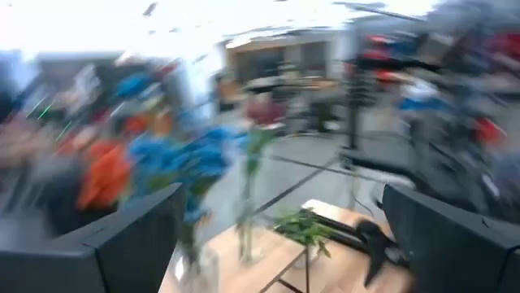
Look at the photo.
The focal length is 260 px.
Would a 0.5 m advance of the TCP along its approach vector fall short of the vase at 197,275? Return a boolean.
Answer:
false
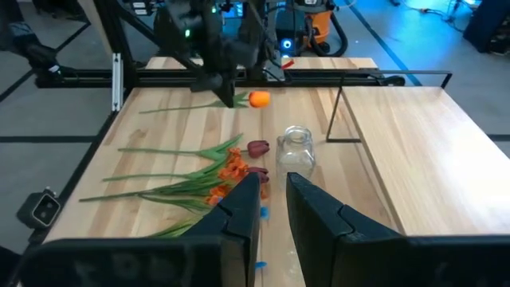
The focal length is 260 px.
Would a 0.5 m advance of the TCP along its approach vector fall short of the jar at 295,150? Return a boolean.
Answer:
false
